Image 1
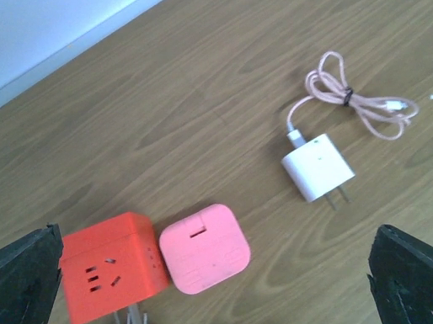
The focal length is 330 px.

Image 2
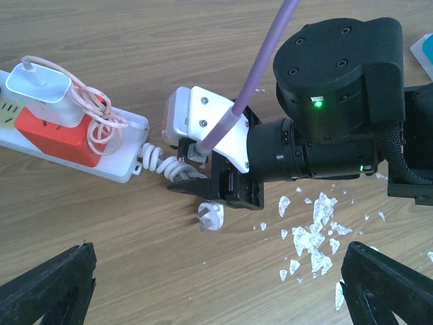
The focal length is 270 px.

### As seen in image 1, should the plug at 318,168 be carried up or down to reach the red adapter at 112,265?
down

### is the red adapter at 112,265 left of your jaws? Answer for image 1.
yes

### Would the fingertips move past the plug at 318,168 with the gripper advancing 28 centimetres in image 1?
yes

